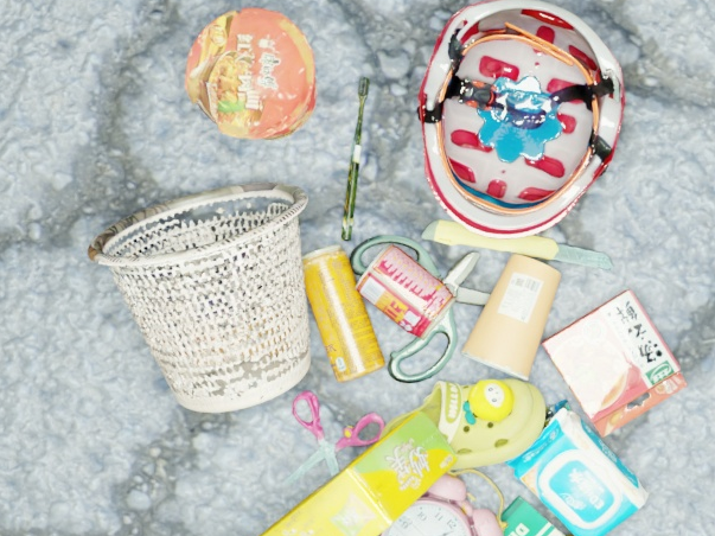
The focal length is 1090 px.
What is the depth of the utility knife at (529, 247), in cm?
120.3
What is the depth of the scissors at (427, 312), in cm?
121.5
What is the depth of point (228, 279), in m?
1.23
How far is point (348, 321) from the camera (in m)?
1.17
